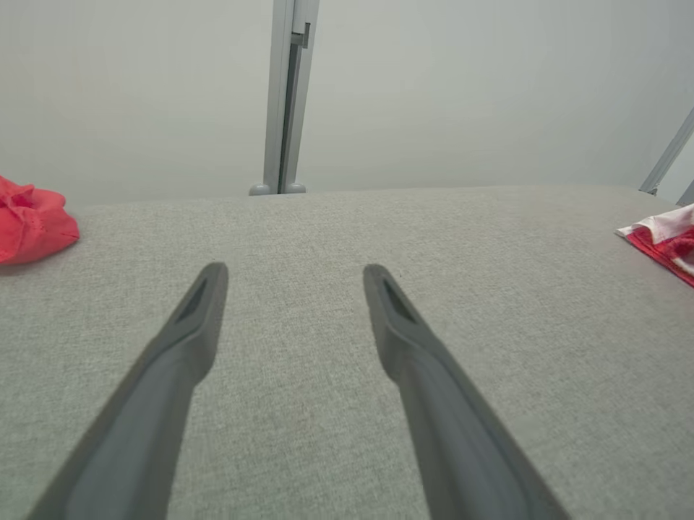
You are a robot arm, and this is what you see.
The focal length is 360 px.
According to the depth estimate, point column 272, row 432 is 151 millimeters from the camera.
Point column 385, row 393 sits 178 millimeters from the camera.
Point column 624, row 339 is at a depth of 245 millimeters.
